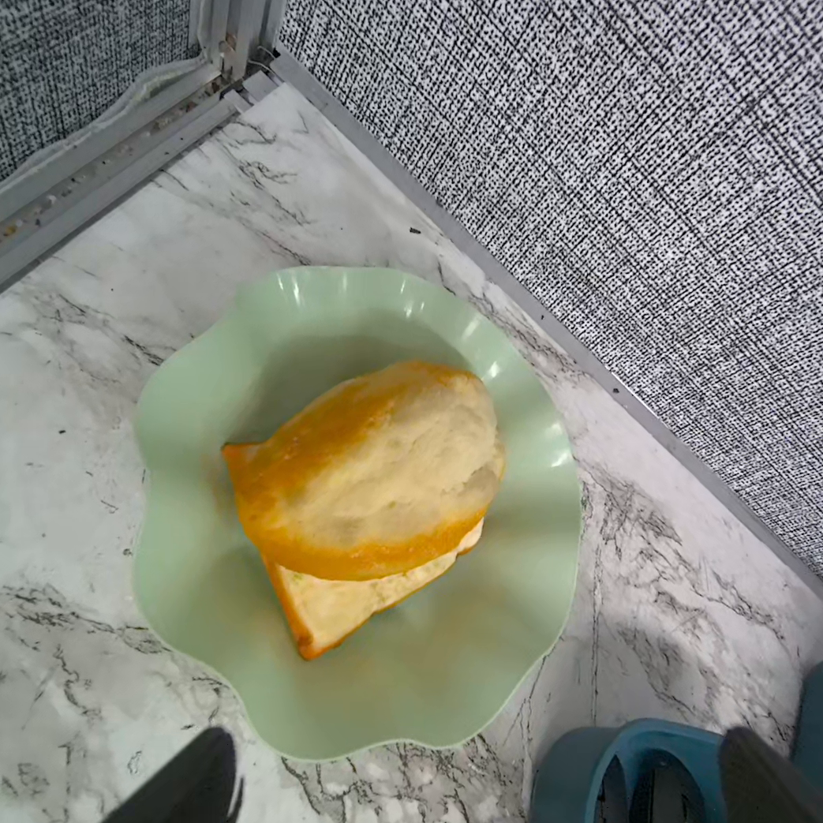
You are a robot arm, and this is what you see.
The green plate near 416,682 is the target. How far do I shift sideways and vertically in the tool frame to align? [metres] It's 0.025 metres to the left and 0.126 metres down.
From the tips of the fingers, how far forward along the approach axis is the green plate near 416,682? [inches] 4.9 inches.
